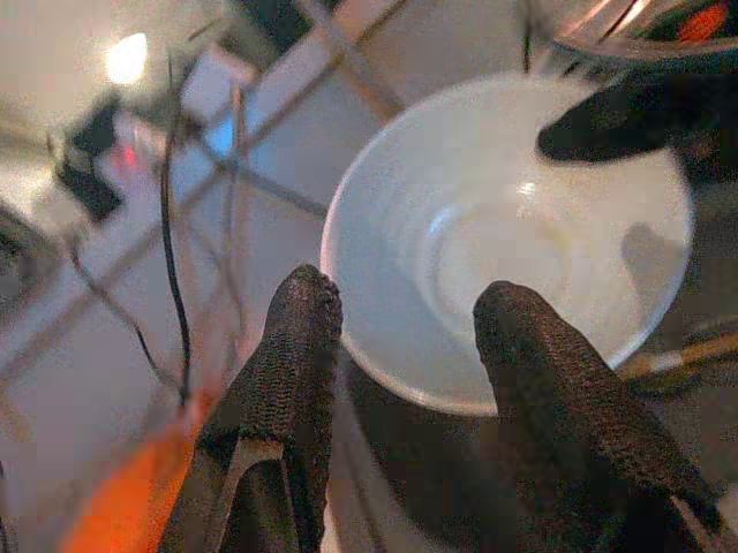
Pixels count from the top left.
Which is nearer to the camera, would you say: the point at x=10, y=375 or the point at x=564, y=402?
the point at x=564, y=402
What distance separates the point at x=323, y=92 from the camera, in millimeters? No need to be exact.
approximately 494 millimetres
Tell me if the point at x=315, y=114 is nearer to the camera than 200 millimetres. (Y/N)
N
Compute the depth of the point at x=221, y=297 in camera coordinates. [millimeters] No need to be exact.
approximately 504 millimetres
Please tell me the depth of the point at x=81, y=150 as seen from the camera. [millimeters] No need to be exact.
approximately 503 millimetres
